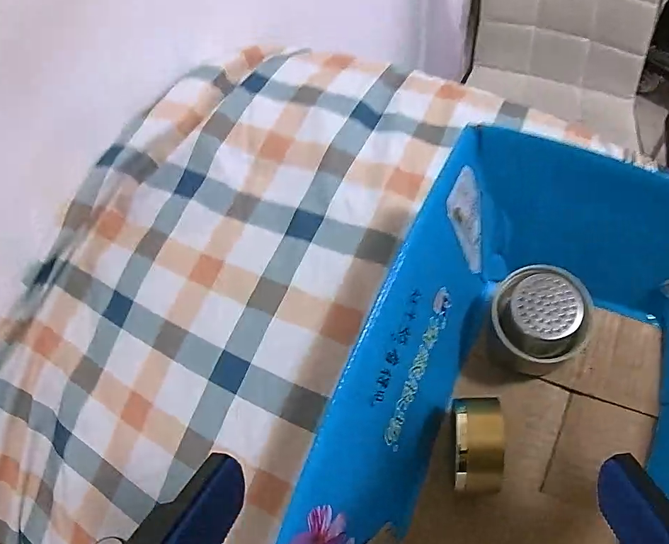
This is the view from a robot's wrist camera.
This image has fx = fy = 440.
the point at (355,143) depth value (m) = 0.42
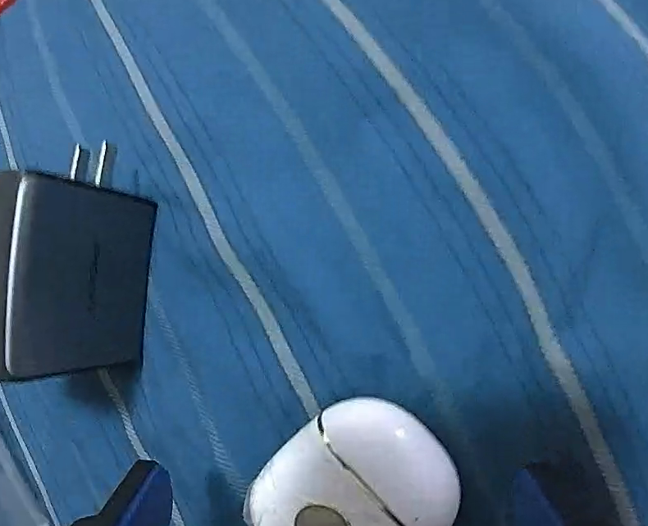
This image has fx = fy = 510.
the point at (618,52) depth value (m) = 0.12
